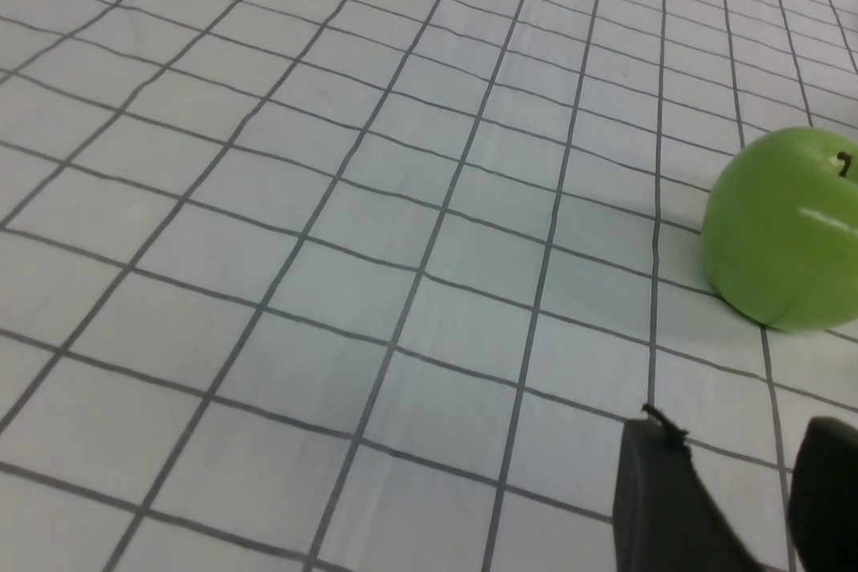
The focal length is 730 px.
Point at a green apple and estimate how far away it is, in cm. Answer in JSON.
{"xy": [813, 218], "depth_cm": 26.7}
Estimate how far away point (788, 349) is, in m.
0.302
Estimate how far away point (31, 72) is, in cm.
32.0
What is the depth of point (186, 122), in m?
0.318
